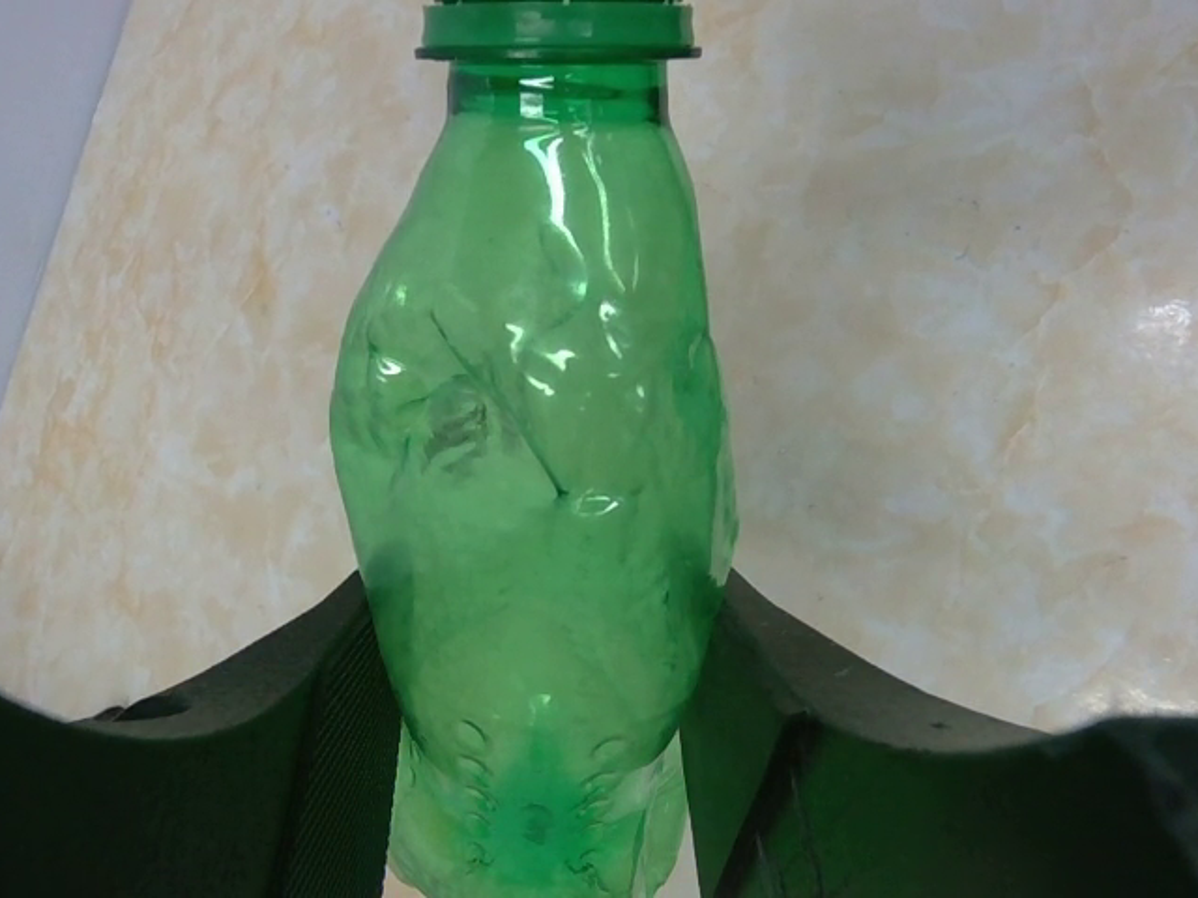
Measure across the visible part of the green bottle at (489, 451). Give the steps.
Physical size ≈ 5.1 cm
Edges: (335, 465), (727, 431)
Size in the image = √((727 - 335)² + (465 - 431)²) = 393 px
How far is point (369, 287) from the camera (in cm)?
9.9
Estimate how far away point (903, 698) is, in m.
0.080
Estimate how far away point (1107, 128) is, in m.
0.254
